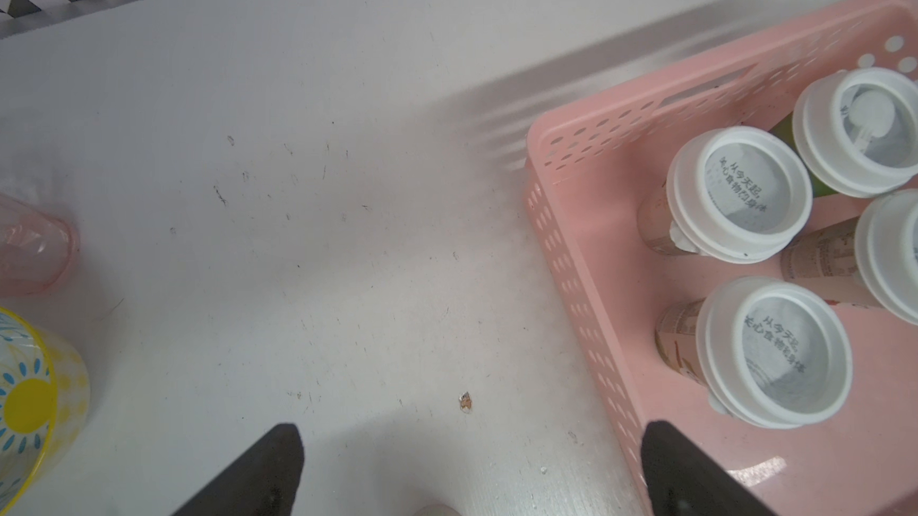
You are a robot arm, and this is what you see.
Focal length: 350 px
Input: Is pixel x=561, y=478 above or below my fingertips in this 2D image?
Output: Pixel x=561, y=478 appears below the fingertips in the 2D image.
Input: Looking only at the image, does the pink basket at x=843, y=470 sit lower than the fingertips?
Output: Yes.
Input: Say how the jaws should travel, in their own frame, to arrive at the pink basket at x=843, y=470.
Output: Shift 0.266 metres right, 0.157 metres down and 0.079 metres forward.
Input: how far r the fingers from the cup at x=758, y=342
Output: I estimate 0.186 metres.
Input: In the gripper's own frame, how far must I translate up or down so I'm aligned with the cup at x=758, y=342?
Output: The TCP, moving up or down in gripper coordinates to center on the cup at x=758, y=342, needs to go 0.047 metres down.
